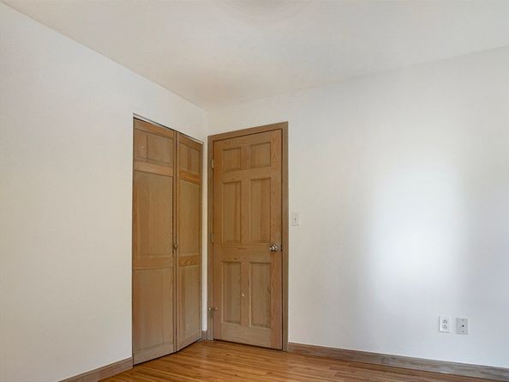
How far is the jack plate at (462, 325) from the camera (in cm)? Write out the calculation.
Endpoints: (462, 317), (462, 334)
Real size ≈ 12.9 cm
Apparent size = 334 − 317 = 17 px
Focal length ≈ 410 px
Distance = focal length × real size / apparent size = 410 × 12.9 / 17 = 311.1 cm
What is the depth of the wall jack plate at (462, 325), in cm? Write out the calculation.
Endpoints: (462, 317), (462, 334)
Real size ≈ 12.9 cm
Apparent size = 334 − 317 = 17 px
Distance = focal length × real size / apparent size = 410 × 12.9 / 17 = 311.1 cm
